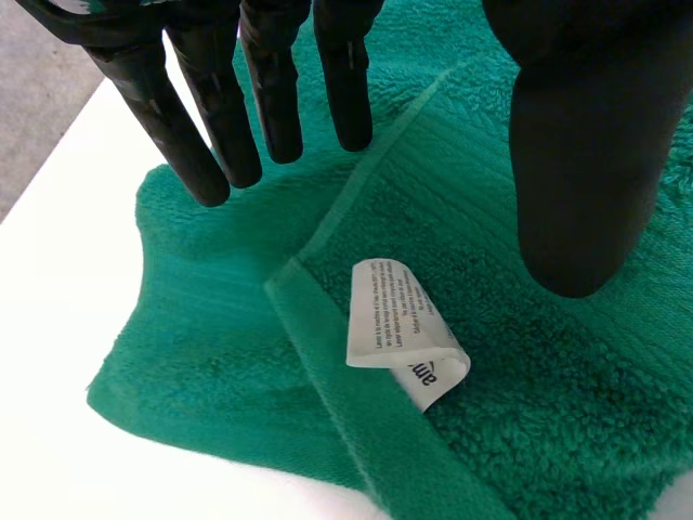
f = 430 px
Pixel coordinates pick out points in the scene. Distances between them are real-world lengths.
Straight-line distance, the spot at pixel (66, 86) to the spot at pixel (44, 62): 0.028 meters.
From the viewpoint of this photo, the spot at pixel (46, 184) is 0.439 meters away.
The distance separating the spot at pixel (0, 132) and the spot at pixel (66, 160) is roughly 0.092 meters.
